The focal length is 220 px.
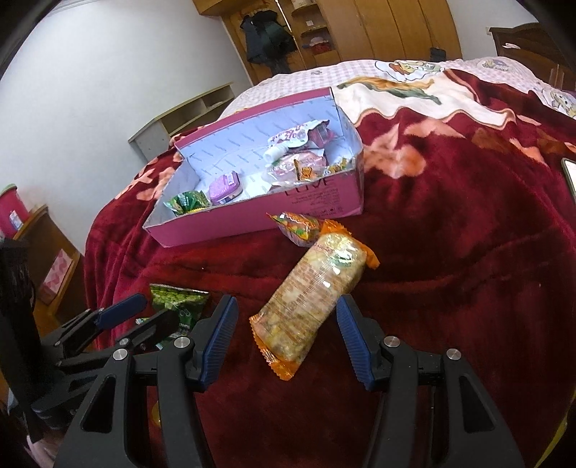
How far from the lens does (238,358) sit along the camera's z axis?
14.1cm

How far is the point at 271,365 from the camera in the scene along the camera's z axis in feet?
0.416

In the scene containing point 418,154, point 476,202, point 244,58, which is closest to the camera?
point 476,202

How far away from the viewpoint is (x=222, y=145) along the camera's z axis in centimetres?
32.7

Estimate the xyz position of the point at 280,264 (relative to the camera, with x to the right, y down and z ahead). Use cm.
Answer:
(-0.7, 1.8, 18.5)

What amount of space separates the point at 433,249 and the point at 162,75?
2.369 metres

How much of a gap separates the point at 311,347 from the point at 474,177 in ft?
0.593

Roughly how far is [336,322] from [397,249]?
0.074 meters

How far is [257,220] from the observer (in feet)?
0.709

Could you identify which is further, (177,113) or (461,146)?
(177,113)

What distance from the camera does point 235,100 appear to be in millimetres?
1038

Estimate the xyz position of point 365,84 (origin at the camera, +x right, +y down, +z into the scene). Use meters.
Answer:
(0.212, -0.441, 0.475)

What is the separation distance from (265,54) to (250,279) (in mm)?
3331

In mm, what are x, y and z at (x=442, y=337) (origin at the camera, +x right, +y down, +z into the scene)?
(93, 58, 101)

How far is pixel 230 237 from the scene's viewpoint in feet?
0.767

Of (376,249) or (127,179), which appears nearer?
(376,249)

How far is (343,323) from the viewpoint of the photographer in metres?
0.100

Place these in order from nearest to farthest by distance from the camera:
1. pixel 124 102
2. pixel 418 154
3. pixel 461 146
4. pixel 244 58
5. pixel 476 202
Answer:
pixel 476 202, pixel 461 146, pixel 418 154, pixel 124 102, pixel 244 58

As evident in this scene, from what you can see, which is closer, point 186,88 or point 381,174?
point 381,174

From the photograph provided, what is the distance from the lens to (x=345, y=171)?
6.72 inches

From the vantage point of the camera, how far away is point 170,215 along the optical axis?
0.308m

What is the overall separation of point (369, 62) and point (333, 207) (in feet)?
2.933
